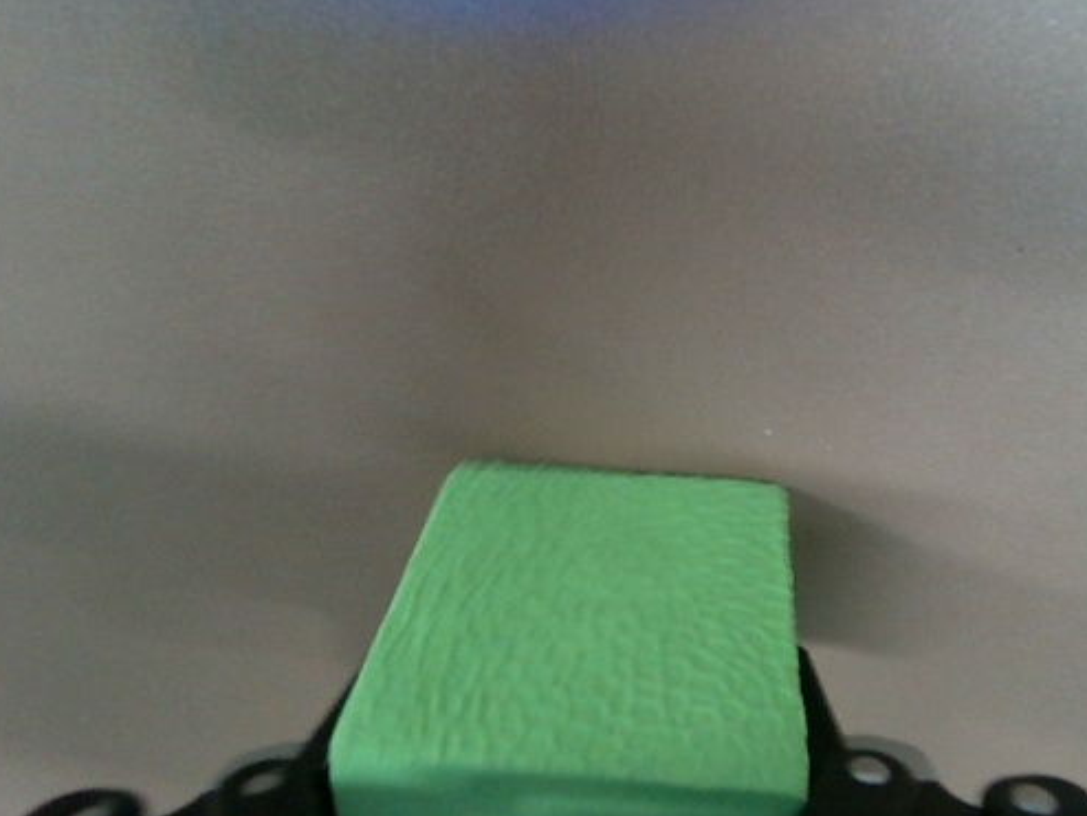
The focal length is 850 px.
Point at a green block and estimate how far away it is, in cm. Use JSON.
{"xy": [575, 711], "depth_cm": 11.0}
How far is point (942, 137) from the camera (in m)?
0.114
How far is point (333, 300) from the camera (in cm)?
14.0
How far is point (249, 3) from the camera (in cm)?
11.7
